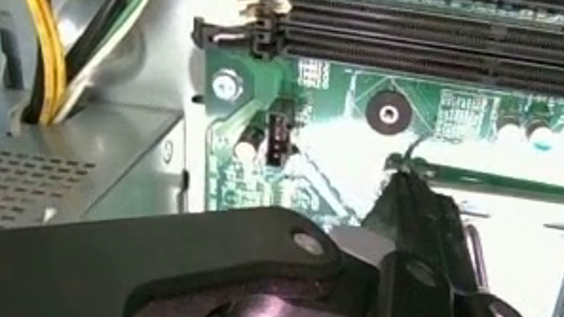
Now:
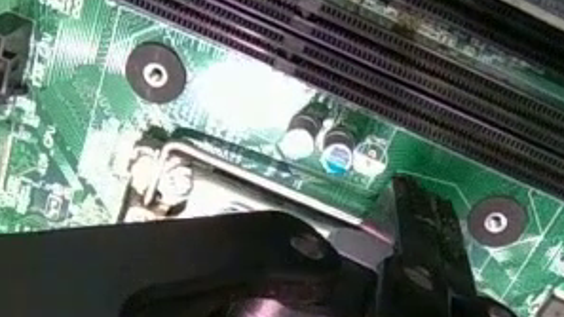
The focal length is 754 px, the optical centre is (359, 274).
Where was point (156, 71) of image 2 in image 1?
[389, 111]
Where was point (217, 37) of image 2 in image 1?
[433, 73]
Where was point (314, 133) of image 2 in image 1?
[519, 126]
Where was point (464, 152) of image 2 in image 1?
out of view
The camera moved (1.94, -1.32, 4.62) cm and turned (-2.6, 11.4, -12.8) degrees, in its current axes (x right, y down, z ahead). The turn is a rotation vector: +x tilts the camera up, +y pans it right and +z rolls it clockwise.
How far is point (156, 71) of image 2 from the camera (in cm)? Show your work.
Same point in image 1: (389, 111)
Lens distortion: small
Corrected for the turn = (389, 111) rotated by (2.6, -11.4, 12.8) degrees = (279, 68)
Parallax in x = 279 - 156 = 123 px
Pixels from centre = 279 - 359 = -80 px
Depth = (focal length * move right - pixels from centre * move ahead) / parallax = (754 * 1.94 - (-80) * 4.62) / 123 = (1462.76 - (-369.6)) / 123 = 1832.36 / 123 = 14.9 cm
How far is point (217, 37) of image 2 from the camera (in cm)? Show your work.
Same point in image 1: (433, 73)
Lens distortion: small
Corrected for the turn = (433, 73) rotated by (2.6, -11.4, 12.8) degrees = (331, 42)
Parallax in x = 331 - 217 = 114 px
Pixels from centre = 331 - 359 = -28 px
Depth = (focal length * move right - pixels from centre * move ahead) / parallax = (754 * 1.94 - (-28) * 4.62) / 114 = (1462.76 - (-129.36)) / 114 = 1592.12 / 114 = 14.0 cm
